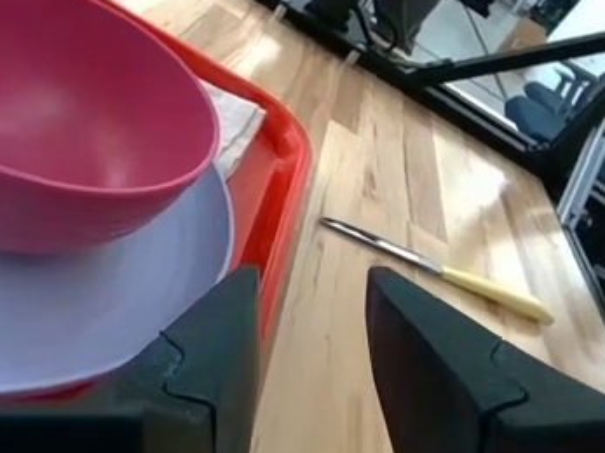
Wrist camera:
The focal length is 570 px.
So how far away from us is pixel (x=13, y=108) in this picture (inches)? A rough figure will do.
~11 in
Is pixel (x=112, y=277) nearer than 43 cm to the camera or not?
yes
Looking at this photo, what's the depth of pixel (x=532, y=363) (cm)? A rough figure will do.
~7 cm
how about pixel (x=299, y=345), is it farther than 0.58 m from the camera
no
